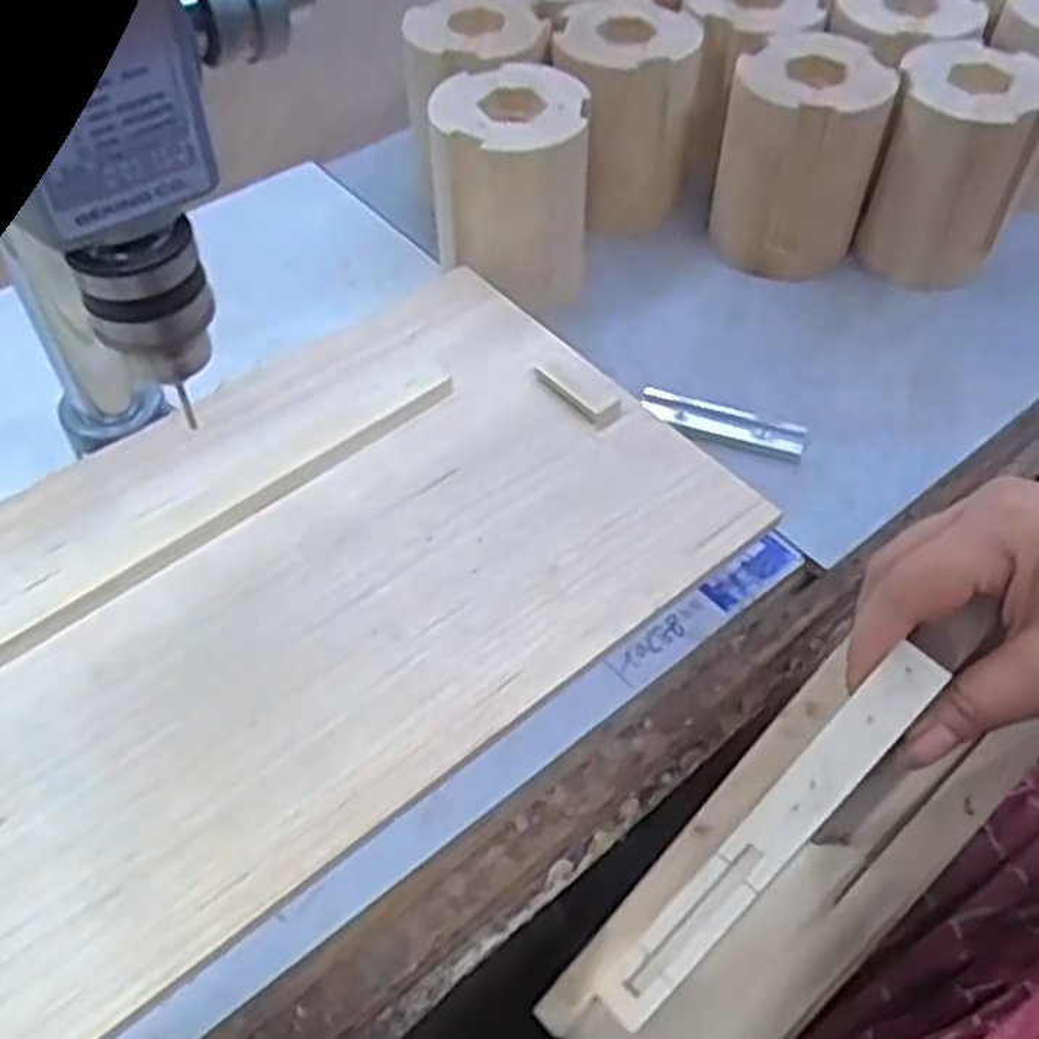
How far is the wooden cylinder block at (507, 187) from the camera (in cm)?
51.7
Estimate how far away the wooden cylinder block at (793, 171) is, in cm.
53.6
